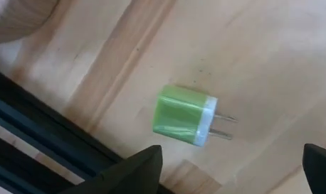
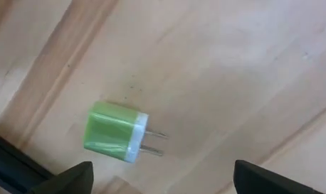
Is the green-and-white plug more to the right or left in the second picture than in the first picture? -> Left
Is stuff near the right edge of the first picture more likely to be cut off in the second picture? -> No
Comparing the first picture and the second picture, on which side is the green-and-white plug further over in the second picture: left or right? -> Left
